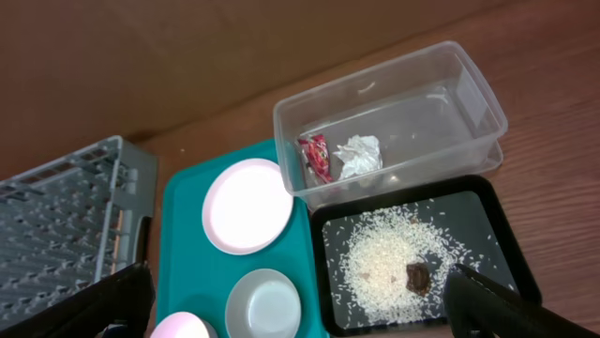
In the pointing direction, the distance still to close between the jaws and the black tray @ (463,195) is 0.331 metres.
The side-to-side move that centers the gripper on the black tray is 0.250 metres right.
